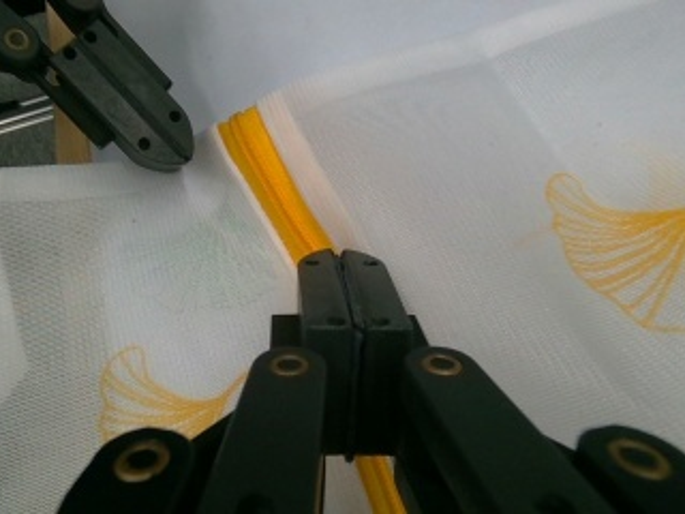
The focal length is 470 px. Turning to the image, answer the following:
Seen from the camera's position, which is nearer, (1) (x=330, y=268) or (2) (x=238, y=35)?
(1) (x=330, y=268)

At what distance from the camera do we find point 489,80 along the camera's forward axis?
0.142m

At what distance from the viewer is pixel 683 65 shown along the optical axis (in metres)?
0.138

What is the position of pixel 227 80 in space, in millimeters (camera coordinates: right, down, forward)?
(-40, -61, 158)

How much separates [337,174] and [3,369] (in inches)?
4.02

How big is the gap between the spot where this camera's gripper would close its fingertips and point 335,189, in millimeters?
29

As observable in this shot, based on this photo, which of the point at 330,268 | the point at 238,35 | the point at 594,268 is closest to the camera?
the point at 330,268

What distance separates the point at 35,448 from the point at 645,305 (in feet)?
0.477

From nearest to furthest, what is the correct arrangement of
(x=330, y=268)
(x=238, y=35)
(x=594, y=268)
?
(x=330, y=268) < (x=594, y=268) < (x=238, y=35)

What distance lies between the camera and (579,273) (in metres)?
0.114

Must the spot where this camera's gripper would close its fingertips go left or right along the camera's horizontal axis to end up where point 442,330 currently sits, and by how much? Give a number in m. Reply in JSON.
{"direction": "right", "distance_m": 0.024}

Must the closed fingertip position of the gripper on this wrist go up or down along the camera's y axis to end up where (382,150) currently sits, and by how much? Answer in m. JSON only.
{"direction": "up", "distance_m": 0.036}

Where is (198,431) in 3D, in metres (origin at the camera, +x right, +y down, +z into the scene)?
(-0.033, 0.040, 0.103)

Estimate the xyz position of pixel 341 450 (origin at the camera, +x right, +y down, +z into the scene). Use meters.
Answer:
(0.000, 0.032, 0.078)

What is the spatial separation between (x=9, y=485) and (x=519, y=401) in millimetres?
117

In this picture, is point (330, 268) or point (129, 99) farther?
point (129, 99)

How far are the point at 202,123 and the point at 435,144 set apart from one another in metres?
0.075

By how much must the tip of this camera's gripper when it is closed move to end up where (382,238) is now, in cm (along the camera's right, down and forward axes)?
(1.2, -1.1, 1.0)

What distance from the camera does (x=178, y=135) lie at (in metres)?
0.121

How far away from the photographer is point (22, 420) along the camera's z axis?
0.357 feet

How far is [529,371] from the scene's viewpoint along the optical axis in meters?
0.107

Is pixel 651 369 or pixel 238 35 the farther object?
pixel 238 35

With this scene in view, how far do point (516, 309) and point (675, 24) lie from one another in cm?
10.4

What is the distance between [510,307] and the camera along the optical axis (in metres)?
0.114

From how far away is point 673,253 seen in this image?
11.2 cm

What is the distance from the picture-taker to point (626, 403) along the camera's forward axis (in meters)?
0.102

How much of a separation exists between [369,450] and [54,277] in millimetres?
98
